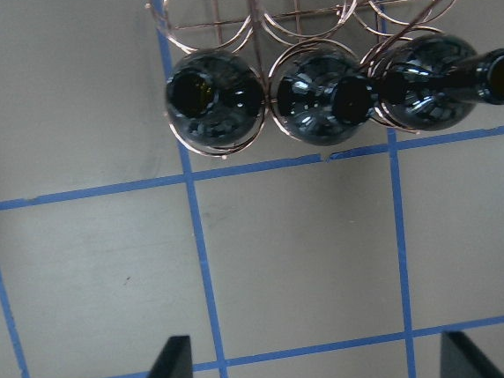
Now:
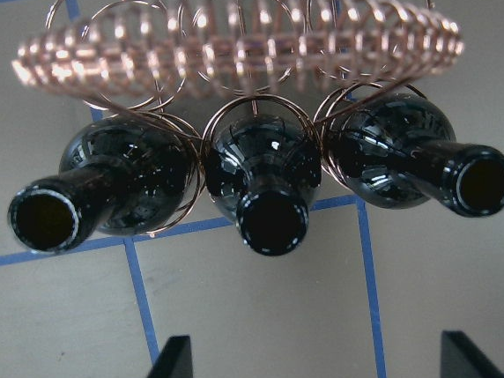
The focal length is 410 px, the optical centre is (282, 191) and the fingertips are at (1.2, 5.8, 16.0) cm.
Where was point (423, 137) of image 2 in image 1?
[457, 59]
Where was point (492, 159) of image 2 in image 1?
out of view
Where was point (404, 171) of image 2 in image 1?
[443, 88]
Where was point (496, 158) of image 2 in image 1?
out of view
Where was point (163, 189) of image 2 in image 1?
[246, 107]
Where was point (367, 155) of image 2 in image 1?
[411, 82]
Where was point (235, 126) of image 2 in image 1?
[300, 60]
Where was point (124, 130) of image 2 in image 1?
[215, 58]
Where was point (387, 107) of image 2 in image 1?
[426, 43]
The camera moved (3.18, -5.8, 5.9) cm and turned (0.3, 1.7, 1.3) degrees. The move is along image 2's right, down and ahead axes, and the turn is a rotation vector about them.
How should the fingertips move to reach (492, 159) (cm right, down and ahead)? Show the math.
Same point in image 1: out of view, so can't triangulate
Estimated depth ≈ 15.7 cm
Right of the camera = (x - centre x) · depth / focal length = (492 - 282) · 15.7 / 410 = 8.0 cm
Down from the camera = (y - centre y) · depth / focal length = (159 - 191) · 15.7 / 410 = -1.2 cm
From the fingertips = (right, down, depth) - fingertips = (8.0, -1.2, 15.7) - (1.2, 5.8, 16.0) = (6.8, -7.0, -0.3) cm
Between the fingers? no
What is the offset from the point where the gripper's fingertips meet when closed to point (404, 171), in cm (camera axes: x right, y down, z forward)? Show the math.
Same point in image 1: (443, 88)
Lens distortion: small
Corrected for the turn = (443, 88) rotated by (-0.3, -1.7, -1.3) degrees = (427, 88)
Disparity in y = 88 - 171 = -83 px
Pixels from centre = 88 - 191 = -103 px
Depth = (focal length · move down - pixels from centre · move ahead) / disparity = (410 · (-5.8) - (-103) · 5.9) / (-83) = (-2378 - (-607.7)) / (-83) = -1770.3 / (-83) = 21.3 cm
Right of the camera = (x - centre x) · depth / focal length = (404 - 282) · 21.3 / 410 = 6.3 cm
Down from the camera = (y - centre y) · depth / focal length = (171 - 191) · 21.3 / 410 = -1.0 cm
From the fingertips = (right, down, depth) - fingertips = (6.3, -1.0, 21.3) - (1.2, 5.8, 16.0) = (5.1, -6.8, 5.3) cm
Between the fingers? no
